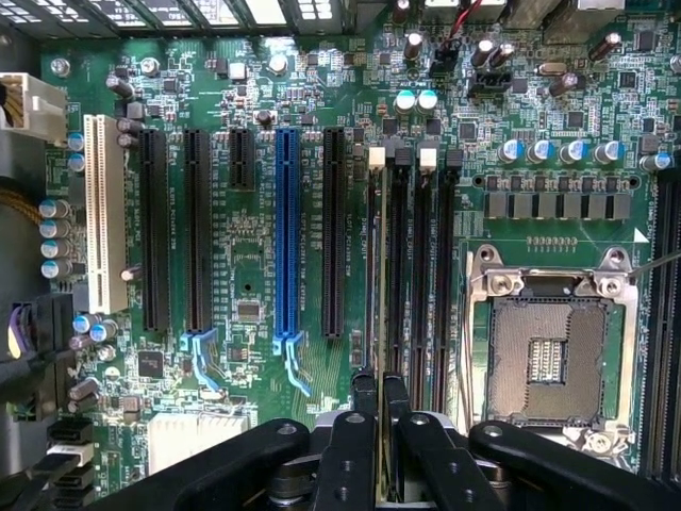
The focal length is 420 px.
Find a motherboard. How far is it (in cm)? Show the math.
Position in the image: (415, 199)
Edge pixels: (45, 261), (655, 232)
Size in pixels = √((655 − 45)² + (261 − 232)²) = 611 px
Physical size ≈ 27.1 cm
Distance from the camera = focal length × physical size / size in pixels = 420 × 27.1 / 611 = 18.6 cm
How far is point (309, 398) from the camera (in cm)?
19.5
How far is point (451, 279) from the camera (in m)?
0.18
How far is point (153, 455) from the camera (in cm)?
19.2
